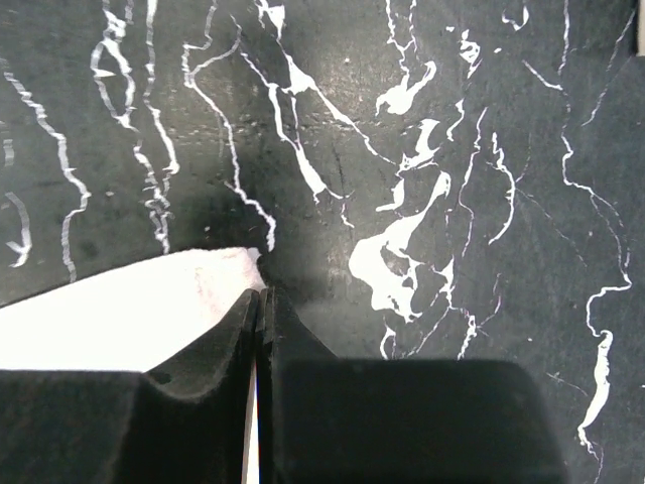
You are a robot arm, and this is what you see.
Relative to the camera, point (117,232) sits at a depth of 15 cm.
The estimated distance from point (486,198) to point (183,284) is 11 cm.
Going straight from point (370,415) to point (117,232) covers 14 cm.
